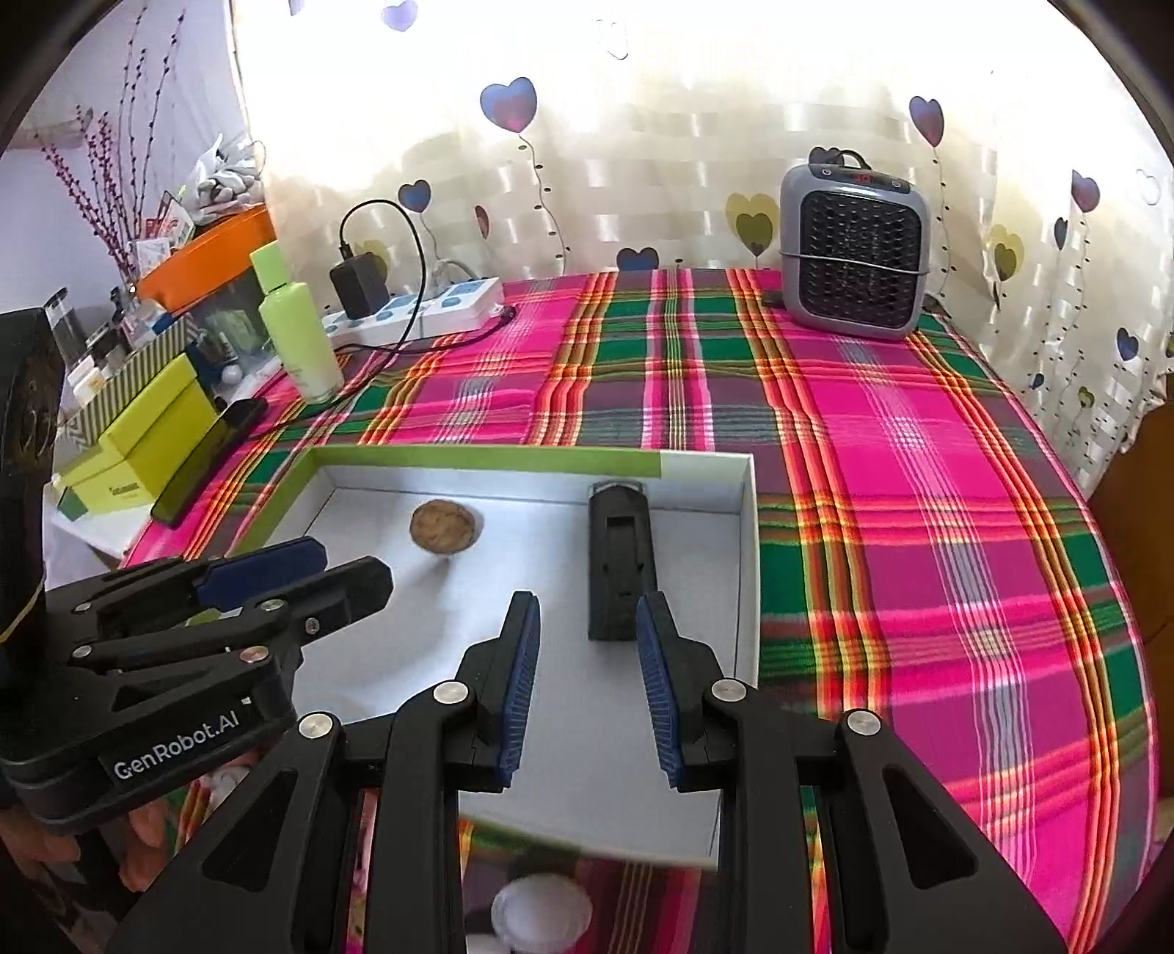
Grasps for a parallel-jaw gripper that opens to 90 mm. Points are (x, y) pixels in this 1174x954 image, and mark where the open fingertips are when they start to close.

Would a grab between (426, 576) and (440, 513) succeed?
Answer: Yes

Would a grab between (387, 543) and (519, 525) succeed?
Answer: Yes

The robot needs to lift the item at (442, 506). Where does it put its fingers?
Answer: [[399, 547], [503, 531]]

